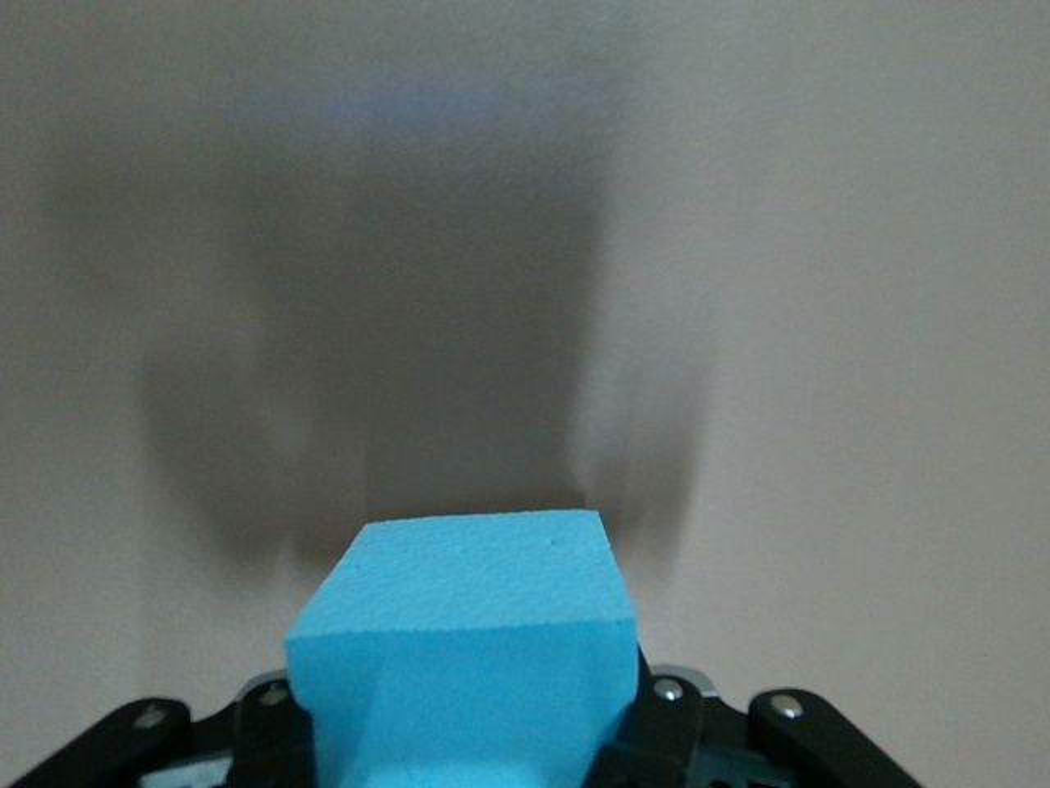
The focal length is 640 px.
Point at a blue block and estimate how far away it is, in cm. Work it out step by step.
Location: (465, 649)
Opposite edges: (287, 649), (635, 649)
Span in the image = 635 − 287 = 348 px
Actual span ≈ 5.6 cm
Depth = focal length × actual span / span in the image = 640 × 5.6 / 348 = 10.3 cm
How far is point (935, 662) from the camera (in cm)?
19.1
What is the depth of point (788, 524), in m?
0.178
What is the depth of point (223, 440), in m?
0.156
